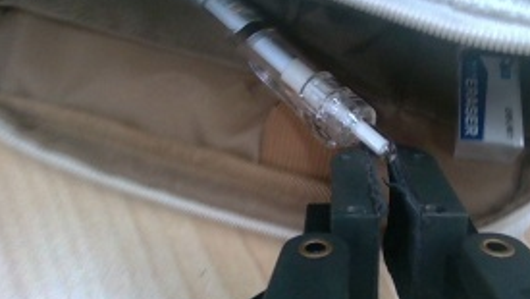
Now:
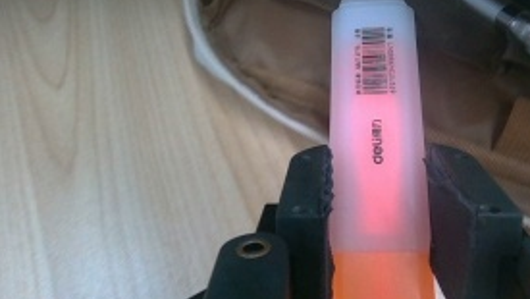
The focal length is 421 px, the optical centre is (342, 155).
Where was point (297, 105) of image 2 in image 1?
[56, 133]
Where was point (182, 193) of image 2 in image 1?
out of view
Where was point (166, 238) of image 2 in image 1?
out of view
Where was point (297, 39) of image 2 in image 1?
[66, 61]
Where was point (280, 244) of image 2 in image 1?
on the gripper
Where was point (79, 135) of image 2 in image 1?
out of view
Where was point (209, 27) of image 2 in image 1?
out of view
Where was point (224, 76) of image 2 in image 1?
out of view
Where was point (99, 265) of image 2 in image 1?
out of view
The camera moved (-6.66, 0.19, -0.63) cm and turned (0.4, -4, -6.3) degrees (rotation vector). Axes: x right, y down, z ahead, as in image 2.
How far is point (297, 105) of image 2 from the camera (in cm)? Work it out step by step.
Match in image 1: (56, 133)
Lens distortion: small
With the camera's turn undone = (56, 133) rotated by (-0.4, 4, 6.3) degrees = (101, 108)
Disparity in x = 101 − 297 = -196 px
Pixels from centre = 101 − 342 = -241 px
Depth = (focal length × move right − pixels from centre × move ahead) / disparity = (421 × (-6.66) − (-241) × (-0.63)) / (-196) = (-2803.86 − 151.83) / (-196) = -2955.69 / (-196) = 15.1 cm
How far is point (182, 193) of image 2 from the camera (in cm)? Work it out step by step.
Match in image 1: out of view, so can't triangulate
Estimated depth ≈ 14.5 cm
